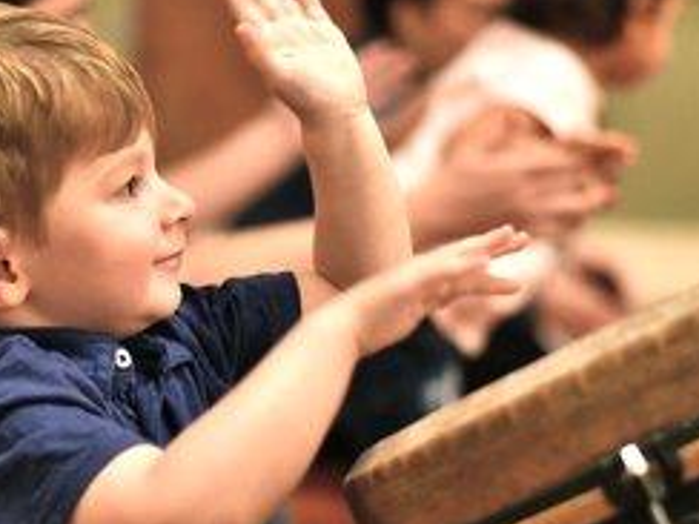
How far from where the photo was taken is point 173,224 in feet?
4.68

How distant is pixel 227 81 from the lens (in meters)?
5.87

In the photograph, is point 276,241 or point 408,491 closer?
point 408,491

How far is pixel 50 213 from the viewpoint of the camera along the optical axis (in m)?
1.38

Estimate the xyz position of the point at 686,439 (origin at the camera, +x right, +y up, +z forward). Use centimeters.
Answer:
(18, -9, 127)

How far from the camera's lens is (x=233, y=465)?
48.7 inches

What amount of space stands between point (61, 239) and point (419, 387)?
1700mm

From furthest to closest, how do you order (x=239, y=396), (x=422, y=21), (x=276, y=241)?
(x=422, y=21), (x=276, y=241), (x=239, y=396)

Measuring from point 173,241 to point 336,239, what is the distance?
15cm

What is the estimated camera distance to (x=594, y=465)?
1.29 metres

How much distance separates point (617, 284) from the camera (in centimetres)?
434

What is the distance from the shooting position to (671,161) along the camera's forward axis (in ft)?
19.5

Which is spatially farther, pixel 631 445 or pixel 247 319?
pixel 247 319

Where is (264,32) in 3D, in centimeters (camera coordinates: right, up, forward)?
(-5, 14, 148)

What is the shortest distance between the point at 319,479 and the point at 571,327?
20.1 inches

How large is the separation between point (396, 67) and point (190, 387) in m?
1.18

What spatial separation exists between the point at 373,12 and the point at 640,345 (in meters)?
2.93

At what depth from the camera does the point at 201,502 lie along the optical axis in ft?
4.04

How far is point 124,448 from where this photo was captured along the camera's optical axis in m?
1.28

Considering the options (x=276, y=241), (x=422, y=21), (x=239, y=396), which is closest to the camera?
(x=239, y=396)

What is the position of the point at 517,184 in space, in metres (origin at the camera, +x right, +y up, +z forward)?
(0.15, 0.07, 2.09)

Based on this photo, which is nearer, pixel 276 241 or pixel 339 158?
pixel 339 158

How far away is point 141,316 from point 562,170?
0.77 metres
